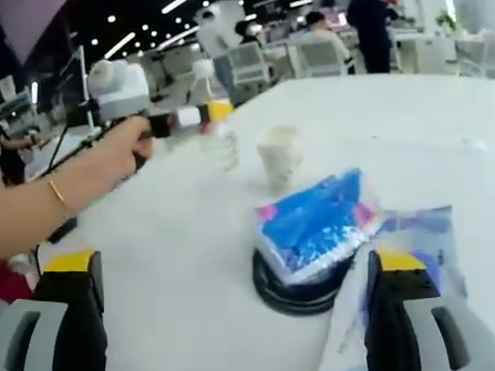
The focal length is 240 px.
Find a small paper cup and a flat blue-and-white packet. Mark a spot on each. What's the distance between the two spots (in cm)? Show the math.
Small paper cup: pixel (279, 154), depth ≈ 32.4 cm
Flat blue-and-white packet: pixel (344, 339), depth ≈ 12.2 cm
Difference across the image ≈ 14.2 cm
Depth difference = 32.4 − 12.2 = 20.2 cm
Straight-line distance = √(difference across the image² + depth difference²) = √(14.2² + 20.2²) = 24.7 cm
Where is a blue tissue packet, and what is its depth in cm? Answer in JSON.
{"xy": [311, 220], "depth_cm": 21.3}
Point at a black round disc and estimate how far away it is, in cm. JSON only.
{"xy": [284, 291], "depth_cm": 18.7}
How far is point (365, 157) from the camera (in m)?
0.35
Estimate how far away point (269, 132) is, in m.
0.37
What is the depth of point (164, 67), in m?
4.87
